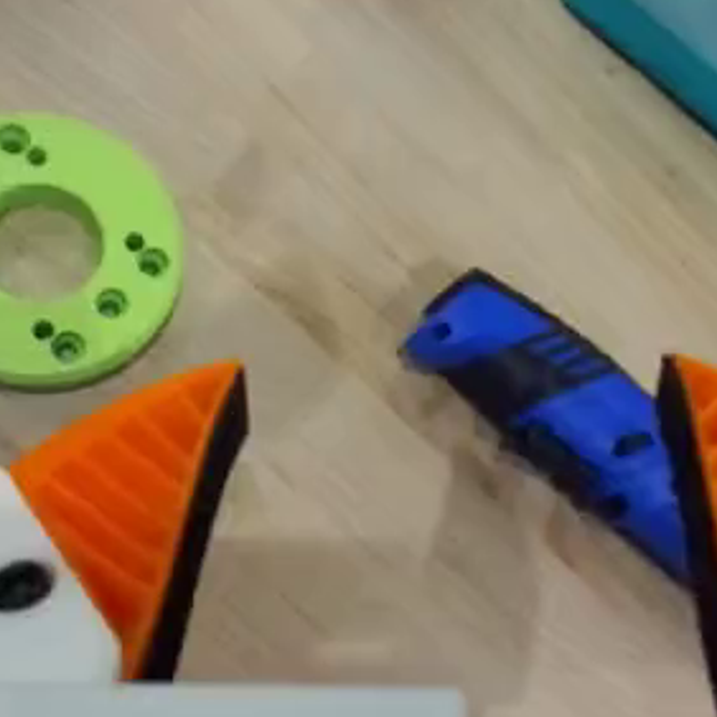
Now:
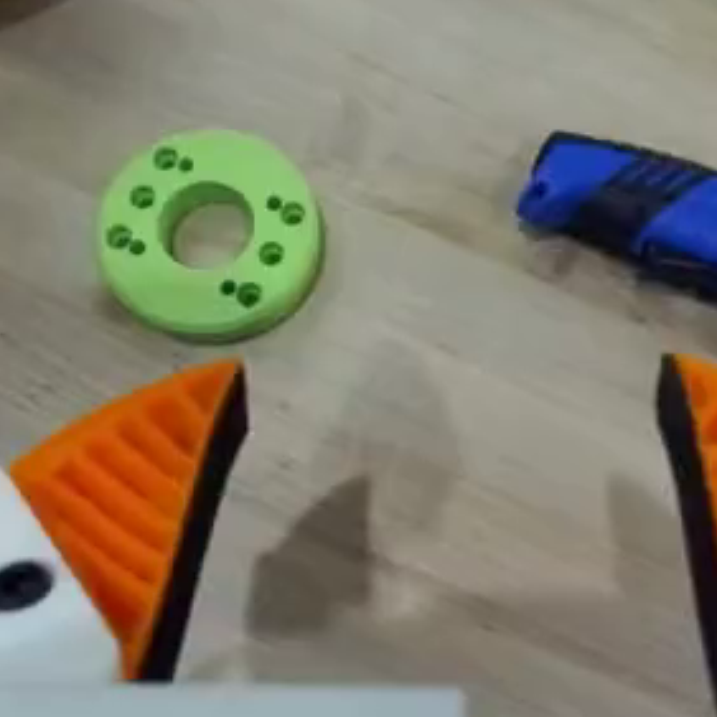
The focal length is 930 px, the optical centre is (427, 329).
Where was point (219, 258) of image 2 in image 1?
[42, 286]
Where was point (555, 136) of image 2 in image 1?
[474, 273]
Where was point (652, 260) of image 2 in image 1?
[529, 440]
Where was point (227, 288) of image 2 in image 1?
[41, 330]
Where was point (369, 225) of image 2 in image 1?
[234, 295]
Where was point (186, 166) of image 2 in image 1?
[37, 158]
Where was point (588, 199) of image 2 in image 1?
[488, 356]
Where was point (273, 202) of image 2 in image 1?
[133, 240]
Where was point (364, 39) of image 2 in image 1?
[292, 76]
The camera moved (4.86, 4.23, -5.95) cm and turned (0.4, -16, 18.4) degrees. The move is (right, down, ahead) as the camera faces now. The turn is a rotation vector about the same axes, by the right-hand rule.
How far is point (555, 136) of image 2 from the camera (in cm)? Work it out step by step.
Same point in image 1: (474, 273)
Lens distortion: small
Without the rotation = (474, 273) rotated by (-0.4, 16, -18.4) degrees = (720, 221)
Parallax in x = 720 − 555 = 165 px
Pixels from centre = 720 − 427 = 293 px
Depth = (focal length × move right − pixels from centre × move ahead) ÷ parallax = (930 × 4.86 − 293 × (-5.95)) ÷ 165 = (4519.8 − (-1743.35)) ÷ 165 = 6263.15 ÷ 165 = 38.0 cm
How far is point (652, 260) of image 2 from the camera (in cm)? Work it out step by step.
Same point in image 1: (529, 440)
Lens distortion: small
Without the rotation = (529, 440) rotated by (-0.4, 16, -18.4) degrees = (838, 371)
Parallax in x = 838 − 652 = 186 px
Pixels from centre = 838 − 427 = 411 px
Depth = (focal length × move right − pixels from centre × move ahead) ÷ parallax = (930 × 4.86 − 411 × (-5.95)) ÷ 186 = (4519.8 − (-2445.45)) ÷ 186 = 6965.25 ÷ 186 = 37.4 cm
